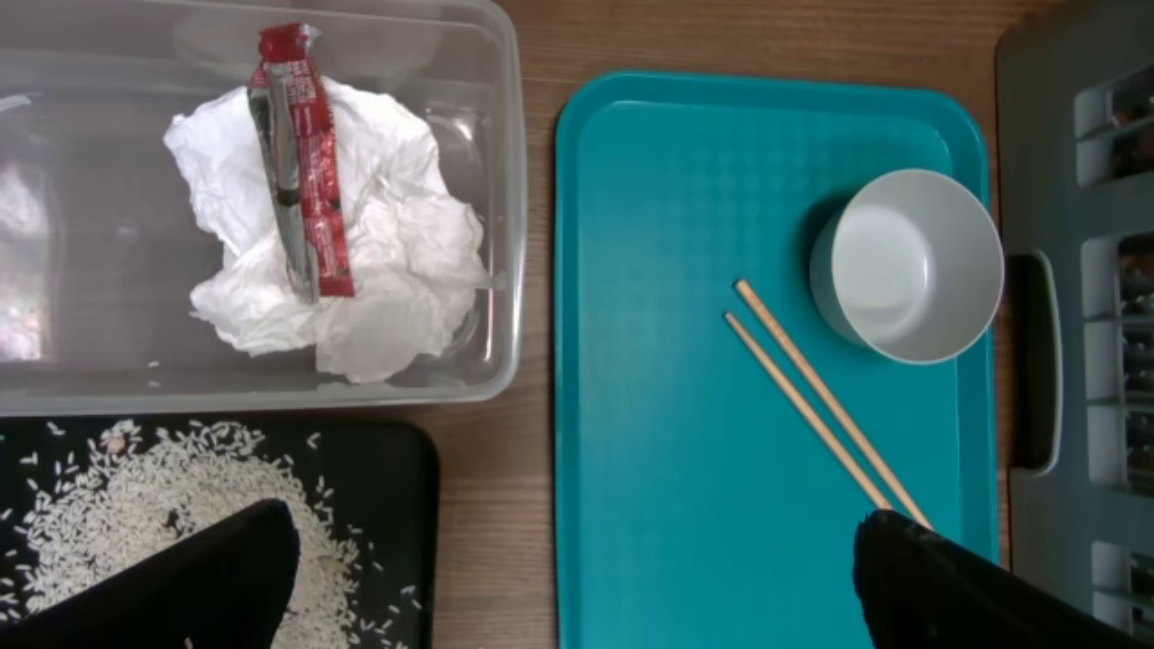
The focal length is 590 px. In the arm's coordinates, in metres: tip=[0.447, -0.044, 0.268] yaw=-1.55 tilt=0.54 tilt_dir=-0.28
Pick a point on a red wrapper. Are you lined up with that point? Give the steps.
Red wrapper: at (285, 42)
Going straight down, the gripper lands at: (500, 404)
Offset right in the image ~ -0.100 m
Offset up in the image ~ 0.163 m
Image right, in the arm's axes = (cos(yaw), sin(yaw)) = (cos(-1.55), sin(-1.55)) = (0.021, -1.000)
Image up, in the arm's axes = (-sin(yaw), cos(yaw)) = (1.000, 0.021)
Move = offset right * image right + offset up * image up = -0.100 * (0.021, -1.000) + 0.163 * (1.000, 0.021) = (0.161, 0.103) m
Goal = tip + move = (0.447, -0.044) + (0.161, 0.103) = (0.608, 0.059) m
Distance to move = sqrt(0.161**2 + 0.103**2) = 0.191 m
Lined up (within 0.02 m)? 0.191 >= 0.02, so no
